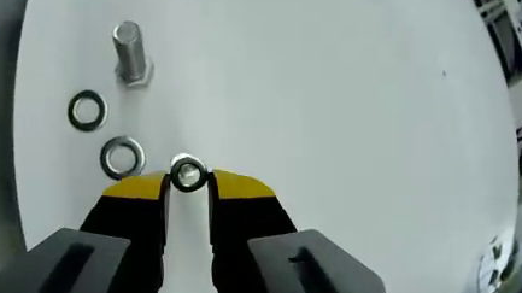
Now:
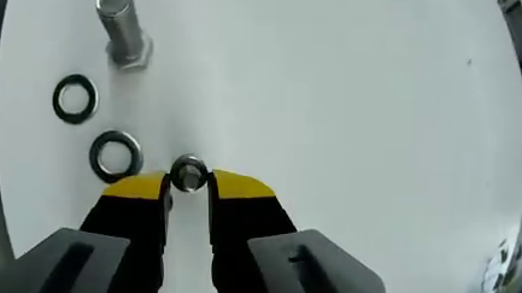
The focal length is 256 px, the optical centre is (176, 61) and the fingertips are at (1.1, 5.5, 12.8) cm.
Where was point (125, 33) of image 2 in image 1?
[133, 57]
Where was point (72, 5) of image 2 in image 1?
[82, 30]
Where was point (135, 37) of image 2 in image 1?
[140, 61]
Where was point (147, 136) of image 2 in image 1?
[150, 142]
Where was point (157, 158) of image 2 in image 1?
[158, 160]
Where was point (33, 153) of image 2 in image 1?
[48, 157]
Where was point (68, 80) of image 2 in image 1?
[80, 95]
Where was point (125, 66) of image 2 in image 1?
[130, 84]
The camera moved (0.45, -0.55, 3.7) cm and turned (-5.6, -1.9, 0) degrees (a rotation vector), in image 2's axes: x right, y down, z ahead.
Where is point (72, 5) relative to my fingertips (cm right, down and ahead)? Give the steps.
In image 1: (82, 30)
Lens distortion: too large to triangulate
Depth by eye ≈ 20.1 cm
Right of the camera ≈ -8.8 cm
Down from the camera ≈ -4.8 cm
From the fingertips = (right, down, depth) - fingertips = (-8.8, -4.8, 20.1) - (1.1, 5.5, 12.8) = (-9.9, -10.3, 7.3) cm
Is that point where the fingertips would close? no
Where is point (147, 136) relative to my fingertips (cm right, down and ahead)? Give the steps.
In image 1: (150, 142)
Lens distortion: small
Corrected for the turn = (150, 142) rotated by (5.6, 1.9, 0) degrees = (159, 115)
Disparity in y = 115 - 136 = -21 px
Pixels from centre = 115 - 61 = 54 px
Depth = (focal length · move down - pixels from centre · move ahead) / disparity = (256 · (-0.55) - 54 · 3.7) / (-21) = (-140.8 - 199.8) / (-21) = -340.6 / (-21) = 16.2 cm
Right of the camera ≈ -1.9 cm
Down from the camera ≈ 4.9 cm
From the fingertips = (right, down, depth) - fingertips = (-1.9, 4.9, 16.2) - (1.1, 5.5, 12.8) = (-3.0, -0.6, 3.4) cm
Is that point where the fingertips would close? no
